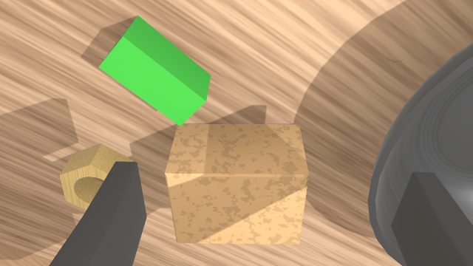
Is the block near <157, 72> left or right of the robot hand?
Left.
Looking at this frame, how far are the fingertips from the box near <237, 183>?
4.5 cm.
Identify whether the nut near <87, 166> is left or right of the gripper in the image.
Left.
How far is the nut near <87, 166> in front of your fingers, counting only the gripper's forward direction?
5.5 cm.
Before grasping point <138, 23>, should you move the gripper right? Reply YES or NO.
NO.
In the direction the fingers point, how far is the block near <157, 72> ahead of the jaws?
4.9 cm.
